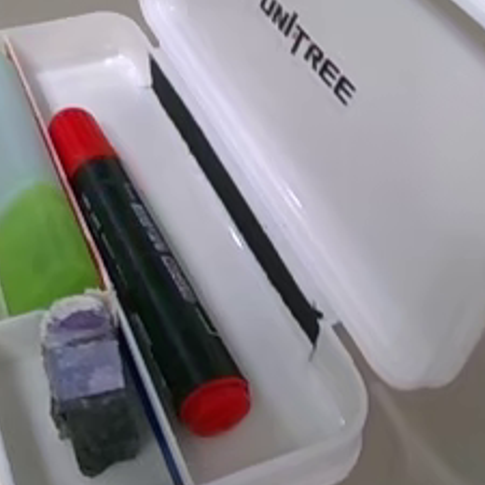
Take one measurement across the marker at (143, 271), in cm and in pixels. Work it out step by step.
Actual span ~ 1.6 cm
Endpoints: (114, 288), (172, 255)
Span in pixels = sqrt((172 - 114)**2 + (288 - 255)**2) = 67 px
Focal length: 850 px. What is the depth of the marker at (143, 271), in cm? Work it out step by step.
Depth = focal length * actual span / span in pixels = 850 * 1.6 / 67 = 20.3 cm
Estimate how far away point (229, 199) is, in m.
0.23
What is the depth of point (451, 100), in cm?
15.3
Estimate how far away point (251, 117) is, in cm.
23.0
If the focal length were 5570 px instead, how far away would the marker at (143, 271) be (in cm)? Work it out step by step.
Depth = focal length * actual span / span in pixels = 5570 * 1.6 / 67 = 133.0 cm
